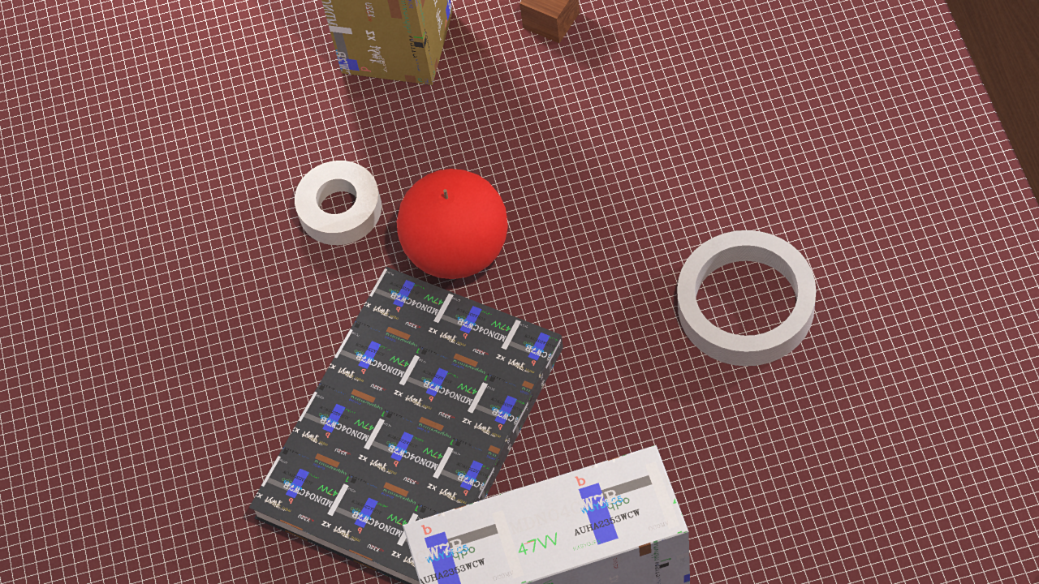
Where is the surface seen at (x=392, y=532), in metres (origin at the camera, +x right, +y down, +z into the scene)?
(-0.090, 0.170, 1.485)

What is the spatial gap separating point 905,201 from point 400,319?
395 mm

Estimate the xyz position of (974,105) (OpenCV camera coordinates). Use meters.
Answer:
(0.355, -0.146, 1.639)

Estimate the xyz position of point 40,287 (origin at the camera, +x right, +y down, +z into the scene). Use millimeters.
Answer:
(-371, -3, 1629)

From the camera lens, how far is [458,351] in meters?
1.549

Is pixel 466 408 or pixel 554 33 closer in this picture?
pixel 466 408

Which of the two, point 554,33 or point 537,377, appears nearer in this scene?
point 537,377

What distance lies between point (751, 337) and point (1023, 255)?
0.724 feet

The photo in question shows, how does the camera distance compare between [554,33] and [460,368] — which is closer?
[460,368]

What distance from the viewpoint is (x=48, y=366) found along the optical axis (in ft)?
5.234

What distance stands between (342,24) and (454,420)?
1.102ft

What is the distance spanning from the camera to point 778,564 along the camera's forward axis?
4.832 ft

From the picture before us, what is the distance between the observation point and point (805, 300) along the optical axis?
154.3cm

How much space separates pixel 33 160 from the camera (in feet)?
5.532

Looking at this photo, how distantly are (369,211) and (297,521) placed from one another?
260mm

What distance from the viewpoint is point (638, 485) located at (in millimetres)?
1282

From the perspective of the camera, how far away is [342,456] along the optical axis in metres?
1.516

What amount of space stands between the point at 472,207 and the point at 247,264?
196 mm

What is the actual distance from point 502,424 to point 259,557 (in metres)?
0.199

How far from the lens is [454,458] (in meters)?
1.508

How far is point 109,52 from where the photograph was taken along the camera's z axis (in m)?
1.731
